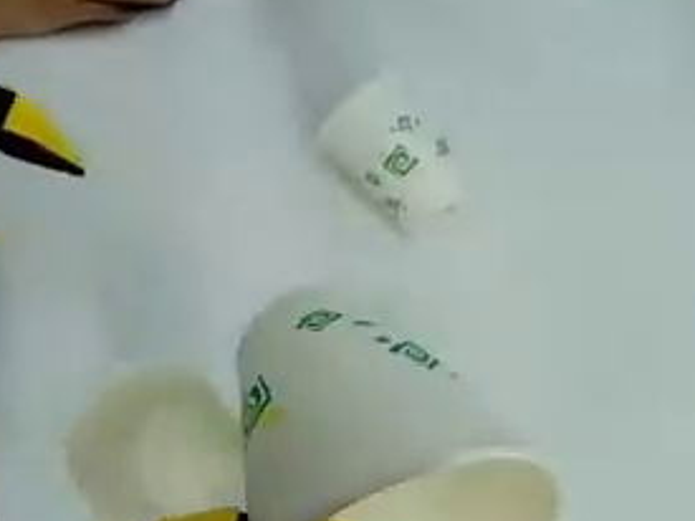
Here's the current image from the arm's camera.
Input: How far off is the point at (117, 180) from whoever took this picture? Tell me briefly.
Output: Measured from the camera, the point at (117, 180) is 325 millimeters away.
Input: How far off is the point at (195, 461) from whoever took this picture? Tell me briefly.
Output: Measured from the camera, the point at (195, 461) is 274 millimeters away.
Input: How far off is the point at (501, 355) from whoever took this picture? Tell me briefly.
Output: Measured from the camera, the point at (501, 355) is 333 millimeters away.
Input: How far off is the point at (638, 122) from whoever took this picture? Tell me briefly.
Output: Measured from the camera, the point at (638, 122) is 445 millimeters away.
Input: How far off is the point at (597, 484) from whoever took this picture? Tell me briefly.
Output: Measured from the camera, the point at (597, 484) is 315 millimeters away.
Input: How far off is the point at (314, 142) from whoever took this picture? Tell me briefly.
Output: Measured from the camera, the point at (314, 142) is 362 millimeters away.
Input: From the camera, how far is the point at (140, 84)? Tell me briefly.
Output: Looking through the camera, the point at (140, 84) is about 355 millimeters away.
